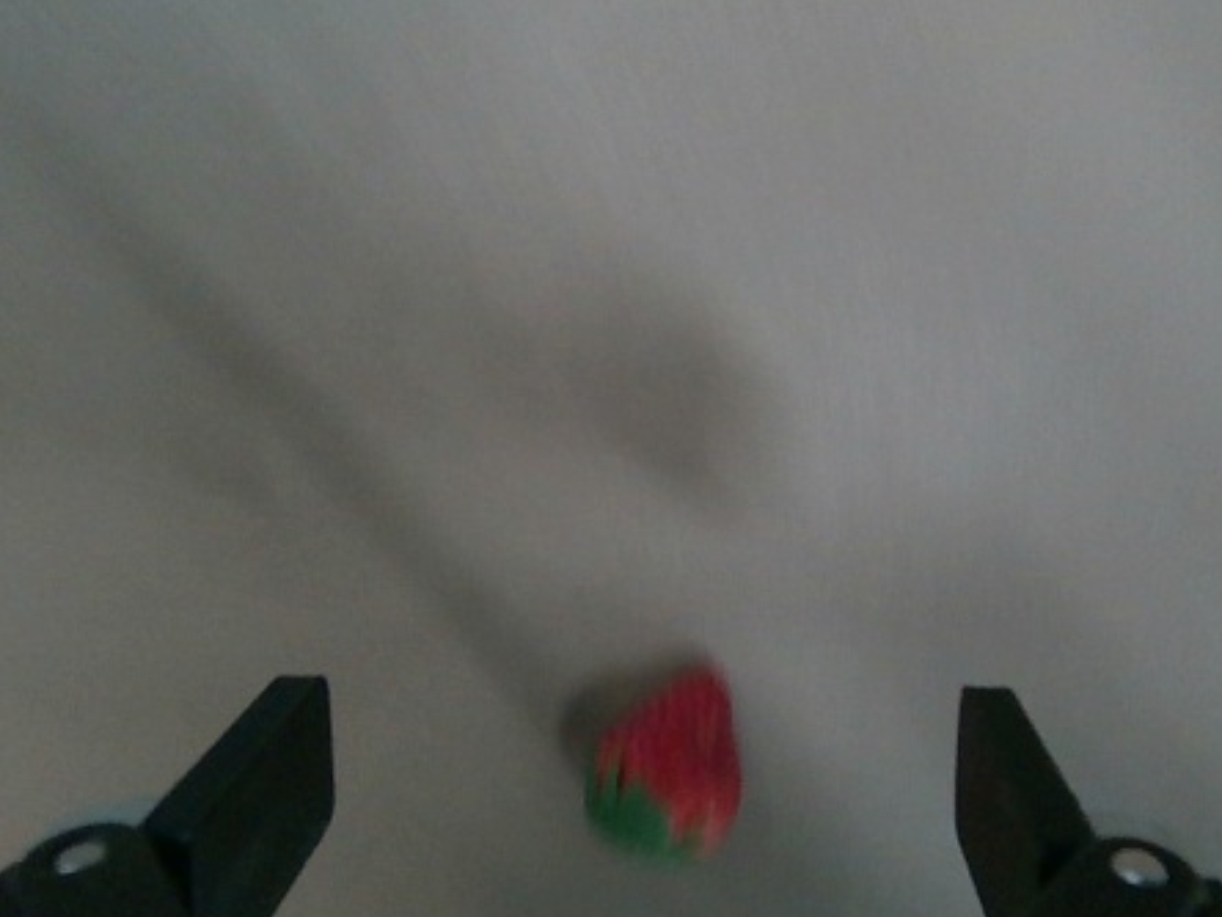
Input: What would you say the width of the strawberry is in cm?
Output: 3.0
Input: What's the distance to the strawberry from the camera position in cm?
Output: 21.3
